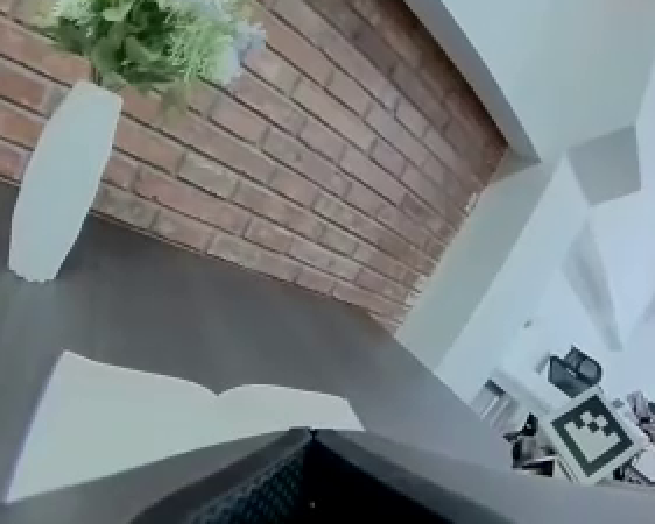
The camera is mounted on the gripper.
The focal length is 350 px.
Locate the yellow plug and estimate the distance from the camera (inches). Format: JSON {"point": null, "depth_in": null}
Say how far the brick wall @ (259, 145) is from the spot at (155, 131). Measure in inches. Format: JSON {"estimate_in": 7.8}
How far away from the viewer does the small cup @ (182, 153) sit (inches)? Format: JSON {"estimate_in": null}
I need the actual distance from the spot at (301, 220) to the spot at (451, 499), not the on-screen one. Measure in inches. Format: JSON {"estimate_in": 29.0}
